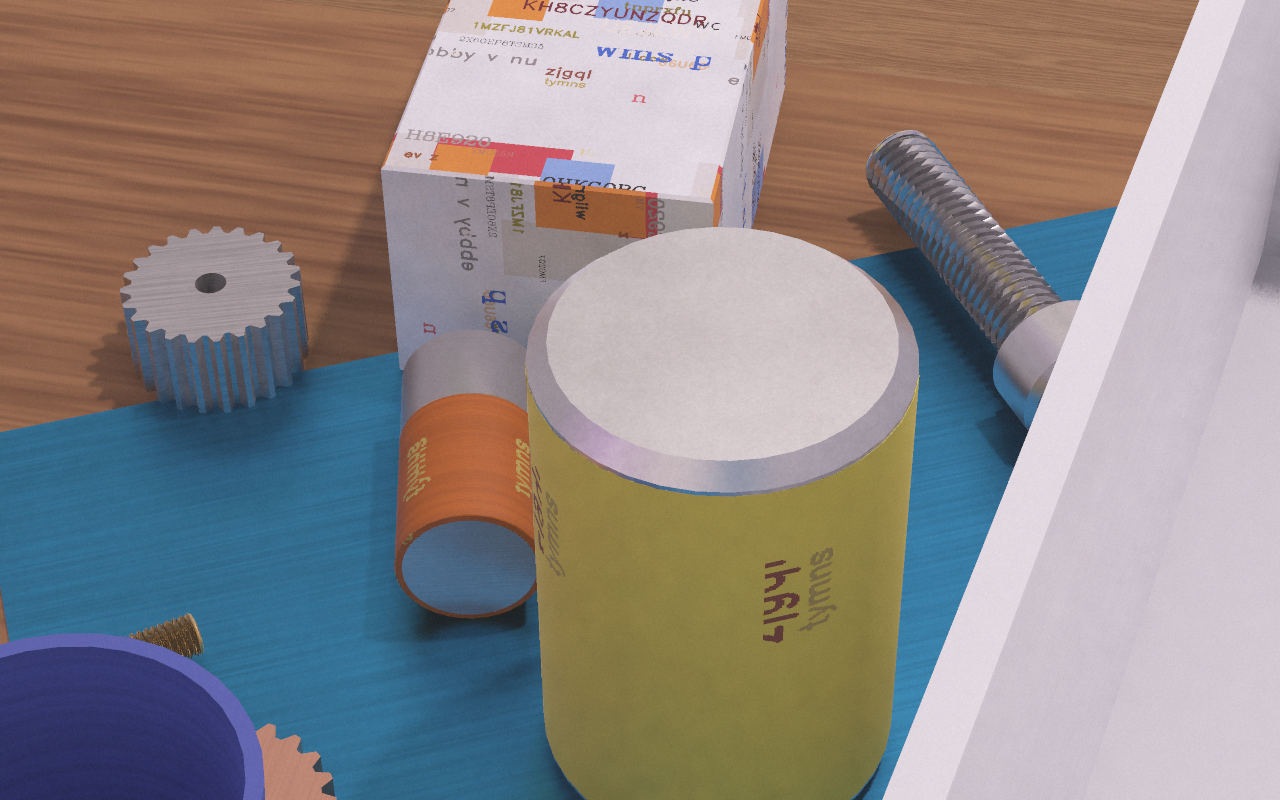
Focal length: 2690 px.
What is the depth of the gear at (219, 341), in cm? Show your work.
True size ≈ 4.6 cm
Endpoints: (202, 234), (231, 410)
Size in pixels = √((231 - 202)² + (410 - 234)²) = 178 px
Depth = focal length × true size / size in pixels = 2690 × 4.6 / 178 = 69.5 cm
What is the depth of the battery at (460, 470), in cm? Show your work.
True size ≈ 6.8 cm
Endpoints: (454, 331), (467, 617)
Size in pixels = √((467 - 454)² + (617 - 331)²) = 286 px
Depth = focal length × true size / size in pixels = 2690 × 6.8 / 286 = 64.0 cm
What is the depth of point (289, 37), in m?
0.767
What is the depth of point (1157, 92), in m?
1.959
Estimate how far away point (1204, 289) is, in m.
0.542
